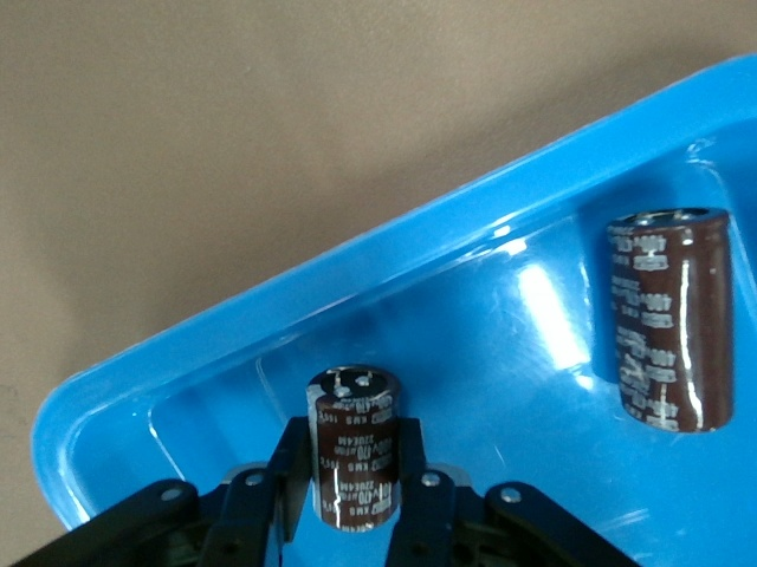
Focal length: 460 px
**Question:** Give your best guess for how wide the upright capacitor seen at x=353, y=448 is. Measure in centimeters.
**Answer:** 2.6

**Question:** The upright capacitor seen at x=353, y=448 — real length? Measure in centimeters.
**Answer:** 5.1

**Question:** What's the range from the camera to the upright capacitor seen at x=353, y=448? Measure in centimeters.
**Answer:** 13.5

